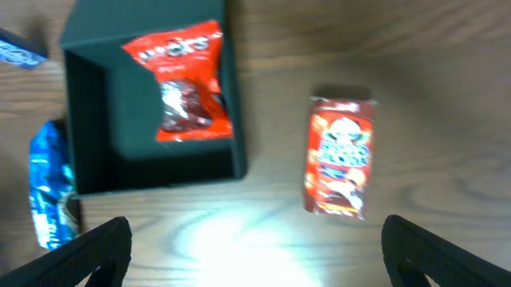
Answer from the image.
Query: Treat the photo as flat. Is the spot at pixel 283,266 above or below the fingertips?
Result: The spot at pixel 283,266 appears below the fingertips in the photo.
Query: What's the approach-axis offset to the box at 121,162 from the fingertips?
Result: 0.255 meters along the approach axis.
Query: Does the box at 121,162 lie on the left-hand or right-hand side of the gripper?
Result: For the box at 121,162, it's left.
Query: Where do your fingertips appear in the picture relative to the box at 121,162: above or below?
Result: The fingertips appear below the box at 121,162 in the picture.
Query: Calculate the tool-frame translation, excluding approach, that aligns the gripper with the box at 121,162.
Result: Move the gripper 0.192 meters left and 0.111 meters down.
